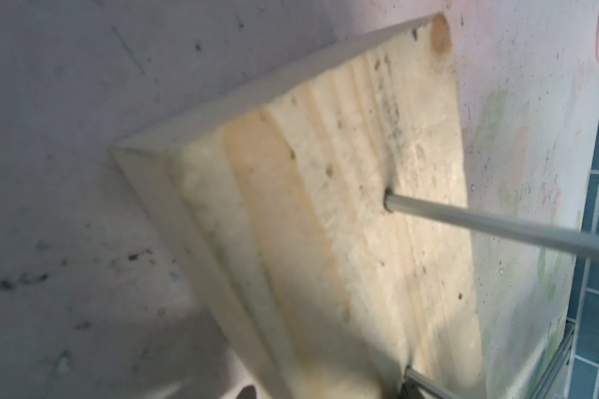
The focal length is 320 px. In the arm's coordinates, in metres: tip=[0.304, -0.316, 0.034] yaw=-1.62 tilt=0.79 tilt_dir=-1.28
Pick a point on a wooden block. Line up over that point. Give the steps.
Wooden block: pixel (335, 286)
Where the gripper would land: (326, 390)
Offset right in the image: about -0.008 m, after correcting for the viewing angle (in raw pixels, the point is right of the landing spot)
Offset up in the image: about 0.038 m
Image right, in the arm's axes = (cos(yaw), sin(yaw)) = (cos(-1.62), sin(-1.62)) = (-0.049, -0.999)
Image up, in the arm's axes = (-sin(yaw), cos(yaw)) = (0.999, -0.049)
Move = offset right * image right + offset up * image up = -0.008 * (-0.049, -0.999) + 0.038 * (0.999, -0.049) = (0.038, 0.006) m
Goal = tip + move = (0.304, -0.316) + (0.038, 0.006) = (0.342, -0.310) m
Length of the move = sqrt(0.038^2 + 0.006^2) = 0.038 m
Lined up already (within 0.02 m)? 0.038 >= 0.02, so no
